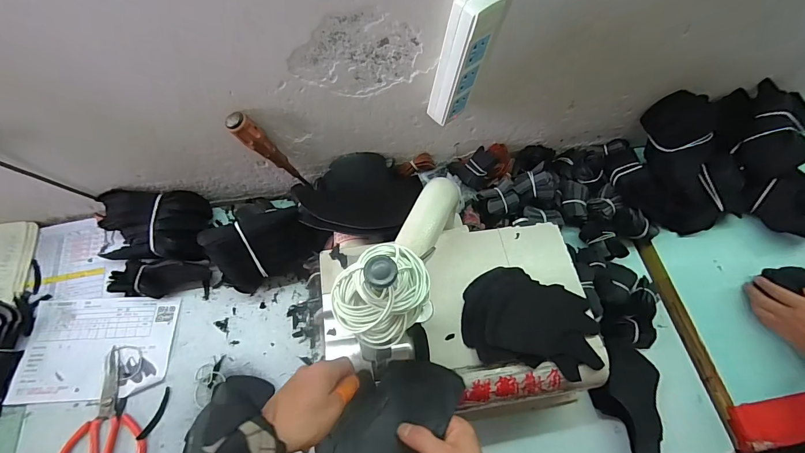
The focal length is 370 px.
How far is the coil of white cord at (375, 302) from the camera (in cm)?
27.0
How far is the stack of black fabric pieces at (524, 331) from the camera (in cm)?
45.1
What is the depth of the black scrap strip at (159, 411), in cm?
51.5
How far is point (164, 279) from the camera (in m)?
0.56
